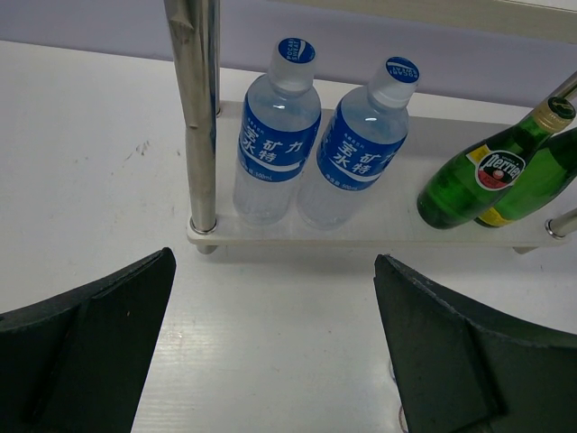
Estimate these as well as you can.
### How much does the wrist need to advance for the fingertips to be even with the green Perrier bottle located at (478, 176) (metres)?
0.175

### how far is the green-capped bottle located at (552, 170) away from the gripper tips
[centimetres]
34.7

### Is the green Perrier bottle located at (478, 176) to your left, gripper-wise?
No

